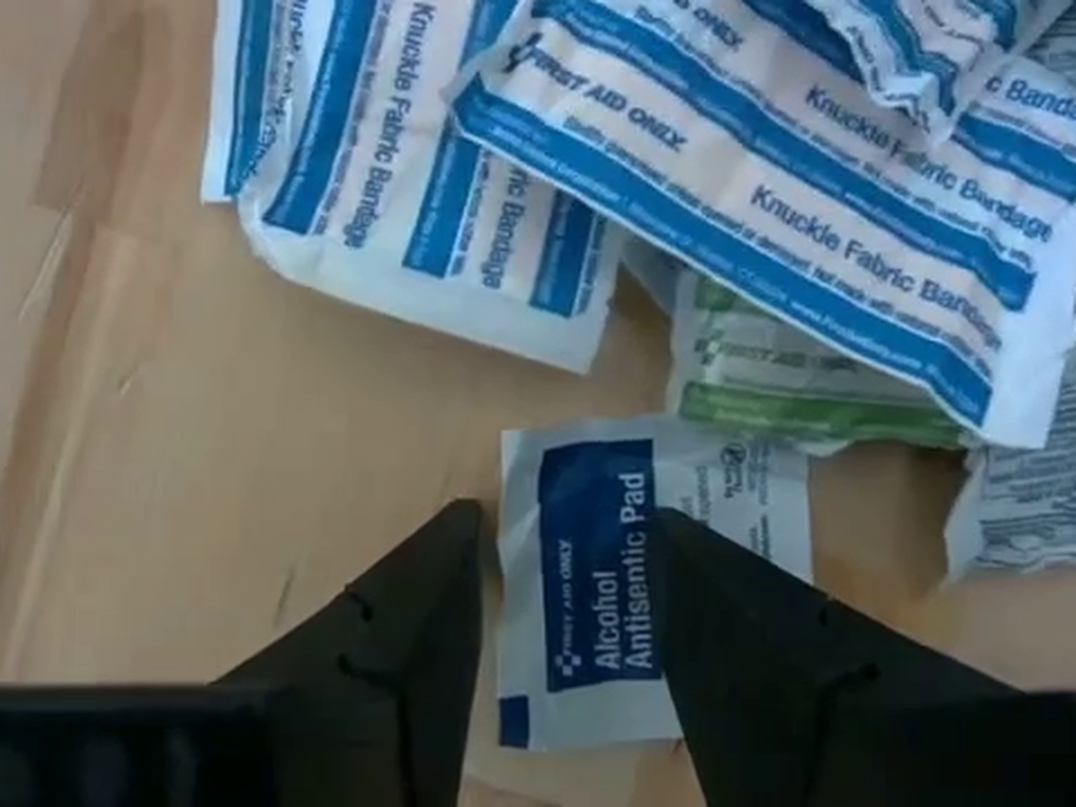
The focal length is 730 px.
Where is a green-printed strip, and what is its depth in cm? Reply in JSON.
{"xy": [801, 418], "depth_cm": 10.4}
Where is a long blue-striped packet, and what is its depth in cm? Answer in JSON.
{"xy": [687, 110], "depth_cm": 9.2}
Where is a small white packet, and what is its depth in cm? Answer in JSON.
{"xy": [592, 471], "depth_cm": 10.9}
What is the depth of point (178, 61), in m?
0.102
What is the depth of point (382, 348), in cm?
10.6
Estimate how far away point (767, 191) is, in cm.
9.2
